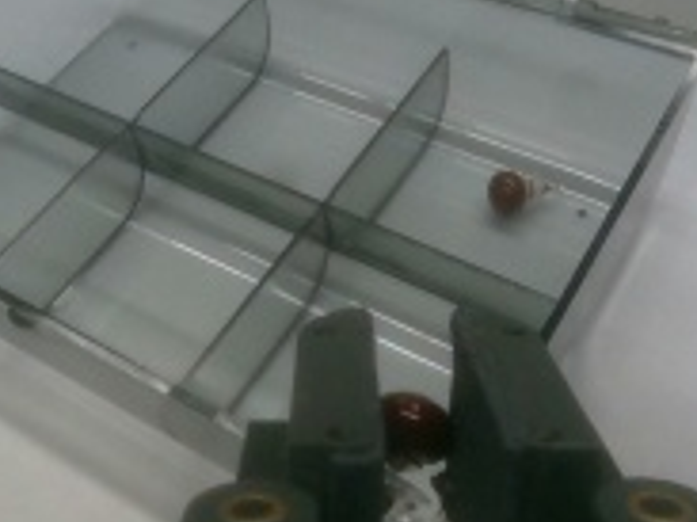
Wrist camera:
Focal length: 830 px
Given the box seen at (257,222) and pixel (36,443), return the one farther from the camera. The box seen at (257,222).
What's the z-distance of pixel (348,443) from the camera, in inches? 2.9 inches.
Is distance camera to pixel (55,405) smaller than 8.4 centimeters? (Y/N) N.
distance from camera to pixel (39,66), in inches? 10.2 inches.
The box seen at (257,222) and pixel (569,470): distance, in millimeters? 154 millimeters.
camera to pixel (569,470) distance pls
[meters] 0.074 meters.
